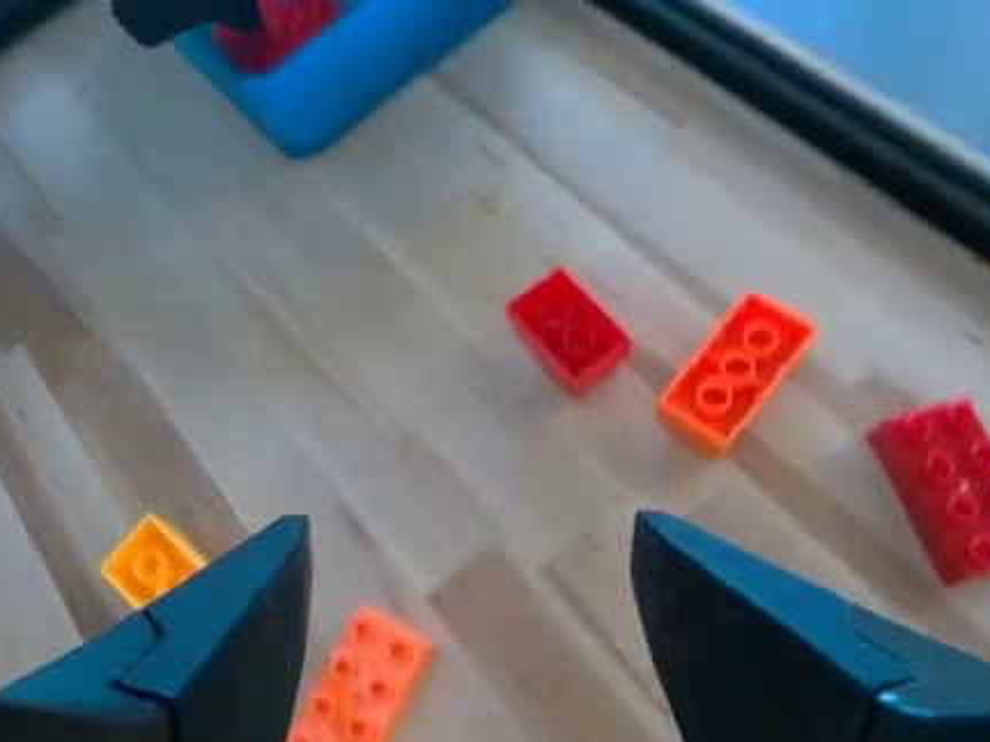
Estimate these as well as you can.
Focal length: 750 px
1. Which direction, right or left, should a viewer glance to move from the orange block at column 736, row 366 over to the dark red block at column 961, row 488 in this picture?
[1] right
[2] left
[1] right
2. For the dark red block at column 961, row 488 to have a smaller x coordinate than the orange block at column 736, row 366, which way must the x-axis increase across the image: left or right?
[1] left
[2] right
[1] left
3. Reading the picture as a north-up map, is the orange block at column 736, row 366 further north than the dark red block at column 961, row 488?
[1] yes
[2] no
[1] yes
